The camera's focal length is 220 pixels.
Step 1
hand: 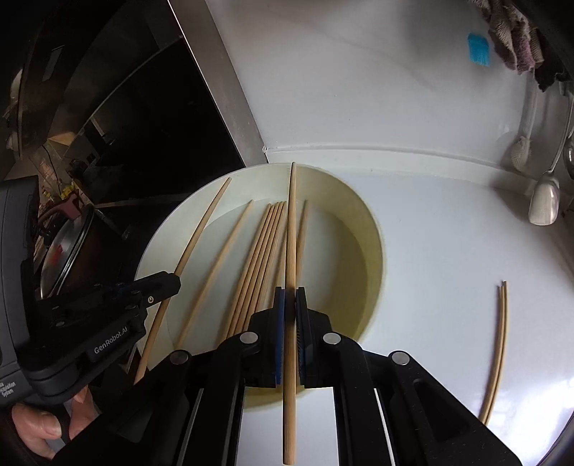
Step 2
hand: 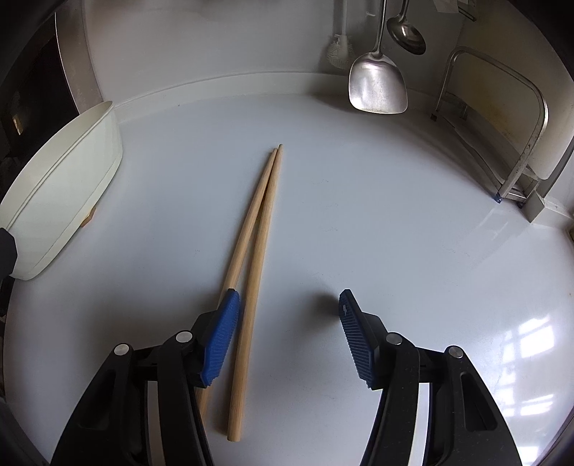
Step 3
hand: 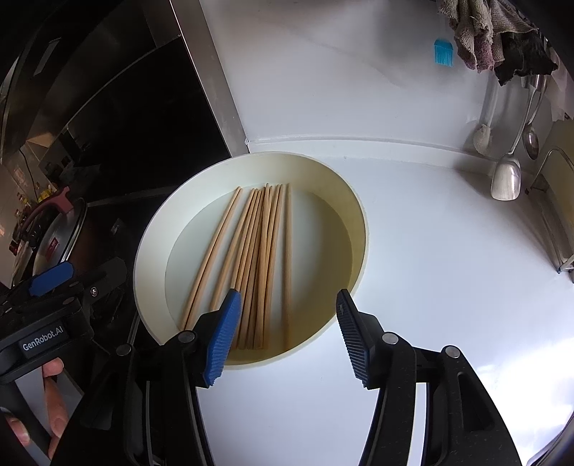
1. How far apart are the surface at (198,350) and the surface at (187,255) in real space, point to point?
Close to 25 centimetres.
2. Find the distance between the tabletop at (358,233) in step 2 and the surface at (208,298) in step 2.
Estimated: 11 centimetres.
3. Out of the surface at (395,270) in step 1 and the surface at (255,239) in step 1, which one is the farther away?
The surface at (255,239) in step 1 is farther.
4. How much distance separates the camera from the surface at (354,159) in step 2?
Estimated at 20 centimetres.
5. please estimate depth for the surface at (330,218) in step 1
Somewhere near 27 centimetres.
